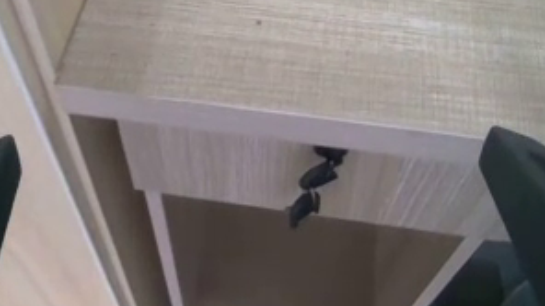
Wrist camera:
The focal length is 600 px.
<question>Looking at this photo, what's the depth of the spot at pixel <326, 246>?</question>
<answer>94.3 cm</answer>
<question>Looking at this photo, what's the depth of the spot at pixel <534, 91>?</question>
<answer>37.8 cm</answer>
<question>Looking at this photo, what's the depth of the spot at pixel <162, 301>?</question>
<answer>80.6 cm</answer>
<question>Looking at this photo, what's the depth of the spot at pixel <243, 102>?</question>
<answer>35.6 cm</answer>
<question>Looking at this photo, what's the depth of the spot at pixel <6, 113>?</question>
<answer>36.2 cm</answer>
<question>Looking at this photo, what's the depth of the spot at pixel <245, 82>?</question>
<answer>36.5 cm</answer>
